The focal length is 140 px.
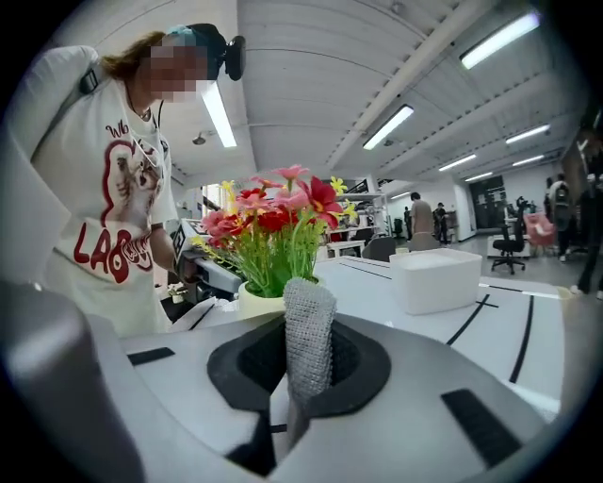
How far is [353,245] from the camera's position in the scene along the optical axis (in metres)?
2.346

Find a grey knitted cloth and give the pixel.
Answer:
[308, 330]

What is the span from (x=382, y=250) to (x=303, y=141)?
8.711 feet

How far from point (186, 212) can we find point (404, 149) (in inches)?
220.67

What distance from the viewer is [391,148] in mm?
3003

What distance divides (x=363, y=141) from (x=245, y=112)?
2.553 m

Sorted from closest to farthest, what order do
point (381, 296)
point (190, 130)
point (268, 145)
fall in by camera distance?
point (381, 296)
point (190, 130)
point (268, 145)

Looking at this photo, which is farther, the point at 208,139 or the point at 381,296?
the point at 208,139

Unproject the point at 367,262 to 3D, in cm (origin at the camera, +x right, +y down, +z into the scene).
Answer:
(26.0, 8.9, 54.4)

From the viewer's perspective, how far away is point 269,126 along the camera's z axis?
2107mm

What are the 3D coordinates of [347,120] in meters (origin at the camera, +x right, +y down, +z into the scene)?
(0.800, -2.223, 2.099)

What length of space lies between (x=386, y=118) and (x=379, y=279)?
3.201 m

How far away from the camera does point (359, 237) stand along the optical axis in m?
2.883

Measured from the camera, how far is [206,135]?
1.890 m

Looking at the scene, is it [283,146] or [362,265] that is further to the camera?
[283,146]

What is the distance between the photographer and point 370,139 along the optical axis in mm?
2171

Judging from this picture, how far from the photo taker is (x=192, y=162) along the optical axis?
251.4 centimetres

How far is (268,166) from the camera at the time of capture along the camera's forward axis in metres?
3.497
